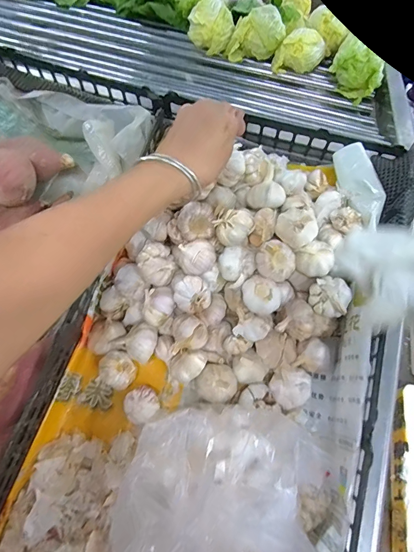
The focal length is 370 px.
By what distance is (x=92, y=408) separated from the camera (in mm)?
503

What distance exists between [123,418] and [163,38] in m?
1.058

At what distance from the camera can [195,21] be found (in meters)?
0.954

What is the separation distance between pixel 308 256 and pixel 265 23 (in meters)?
0.738

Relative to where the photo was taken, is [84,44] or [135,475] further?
[84,44]

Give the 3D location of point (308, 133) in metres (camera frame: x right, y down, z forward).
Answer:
(0.152, -0.214, 0.551)

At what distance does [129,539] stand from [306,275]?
0.338 meters

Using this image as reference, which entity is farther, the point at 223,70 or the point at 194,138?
the point at 223,70

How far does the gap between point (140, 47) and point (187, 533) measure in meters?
1.123

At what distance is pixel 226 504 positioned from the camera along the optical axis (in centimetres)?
31.4

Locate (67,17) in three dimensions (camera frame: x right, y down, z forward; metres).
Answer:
(-0.422, -0.784, 1.114)

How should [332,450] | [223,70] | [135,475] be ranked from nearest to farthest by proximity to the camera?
1. [135,475]
2. [332,450]
3. [223,70]

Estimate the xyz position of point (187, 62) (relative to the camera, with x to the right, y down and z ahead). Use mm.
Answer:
(-52, -558, 964)

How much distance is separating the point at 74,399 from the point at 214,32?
0.938m

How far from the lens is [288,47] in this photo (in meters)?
0.904

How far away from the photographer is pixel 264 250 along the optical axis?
464 millimetres

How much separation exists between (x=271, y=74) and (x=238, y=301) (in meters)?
0.742

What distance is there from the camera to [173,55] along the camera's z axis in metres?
0.986

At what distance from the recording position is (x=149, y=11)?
1.118m

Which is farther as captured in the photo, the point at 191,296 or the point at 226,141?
the point at 191,296

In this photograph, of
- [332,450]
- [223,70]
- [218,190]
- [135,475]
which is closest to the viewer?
[135,475]

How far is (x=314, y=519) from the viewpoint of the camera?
418 mm

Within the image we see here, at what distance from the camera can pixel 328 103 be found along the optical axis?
2.906 ft
